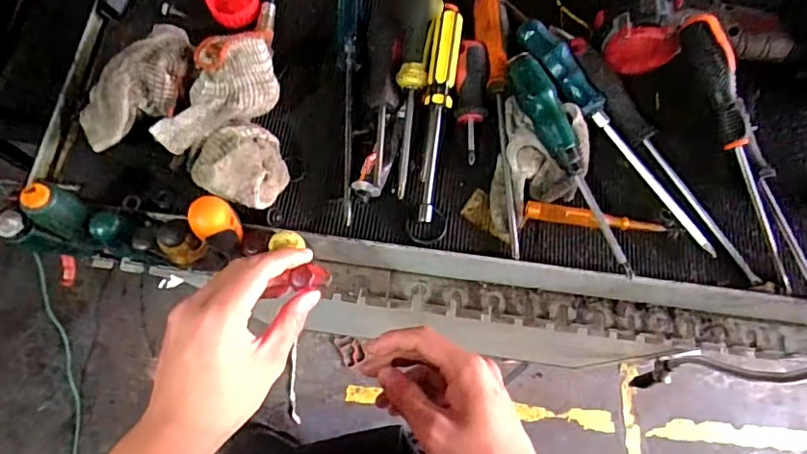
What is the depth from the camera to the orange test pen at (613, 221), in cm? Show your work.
Edges: (525, 209), (668, 230)
True size parallel to the image plane ≈ 11.8 cm
Size in pixels = √((668 − 525)² + (230 − 209)²) = 145 px
Focal length ≈ 540 px
Distance = focal length × true size / size in pixels = 540 × 11.8 / 145 = 43.9 cm
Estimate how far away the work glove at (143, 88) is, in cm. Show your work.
Edges: (82, 130), (193, 47)
True size parallel to the image plane ≈ 11.1 cm
Size in pixels = √((193 − 82)² + (130 − 47)²) = 139 px
Distance = focal length × true size / size in pixels = 540 × 11.1 / 139 = 43.1 cm
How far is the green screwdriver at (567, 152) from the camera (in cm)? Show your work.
Edges: (509, 63), (633, 272)
True size parallel to the image plane ≈ 19.3 cm
Size in pixels = √((633 − 509)² + (272 − 63)²) = 243 px
Distance = focal length × true size / size in pixels = 540 × 19.3 / 243 = 42.9 cm
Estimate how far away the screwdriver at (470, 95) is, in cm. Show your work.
Edges: (471, 40), (470, 165)
True size parallel to the image plane ≈ 10.8 cm
Size in pixels = √((471 − 470)² + (165 − 40)²) = 125 px
Distance = focal length × true size / size in pixels = 540 × 10.8 / 125 = 46.7 cm
